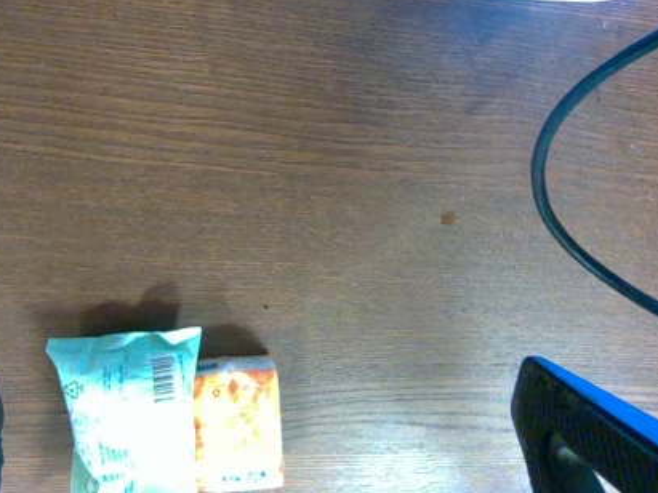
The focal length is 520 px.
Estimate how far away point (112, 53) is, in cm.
27.7
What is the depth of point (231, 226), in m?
0.301
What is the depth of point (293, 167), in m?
0.300
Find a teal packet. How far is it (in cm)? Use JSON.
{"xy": [125, 372], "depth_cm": 27.1}
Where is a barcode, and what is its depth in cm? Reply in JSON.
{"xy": [165, 359], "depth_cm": 27.7}
